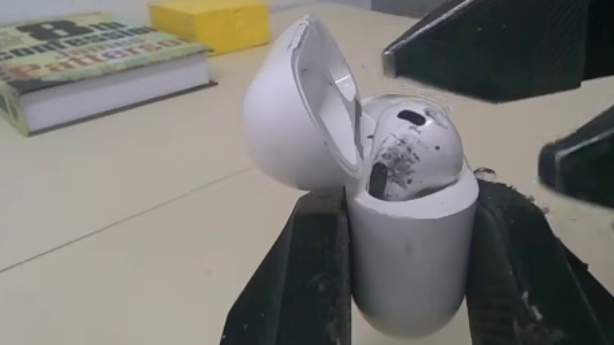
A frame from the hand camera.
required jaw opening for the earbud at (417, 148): 0.014 metres
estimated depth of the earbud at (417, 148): 0.079 metres
